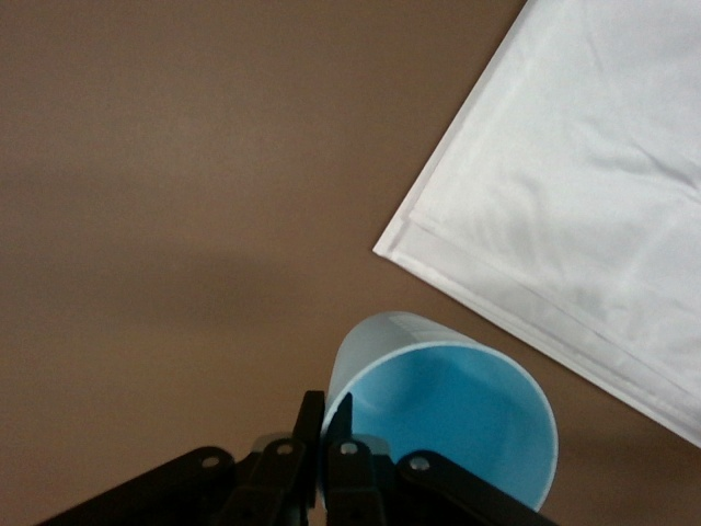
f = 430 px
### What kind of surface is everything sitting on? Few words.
A plain brown surface

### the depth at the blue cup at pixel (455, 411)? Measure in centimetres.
19.8

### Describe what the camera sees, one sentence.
A black gripper has its fingers at the rim of a cup that is white outside and blue inside, with a white cloth lying nearby on a brown surface.

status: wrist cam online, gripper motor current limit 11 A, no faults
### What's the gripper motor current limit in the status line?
11 A

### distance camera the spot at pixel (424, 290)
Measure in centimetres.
38.9

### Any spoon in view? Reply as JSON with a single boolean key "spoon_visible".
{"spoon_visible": false}

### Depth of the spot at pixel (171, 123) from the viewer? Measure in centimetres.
36.9

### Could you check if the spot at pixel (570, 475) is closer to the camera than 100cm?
yes

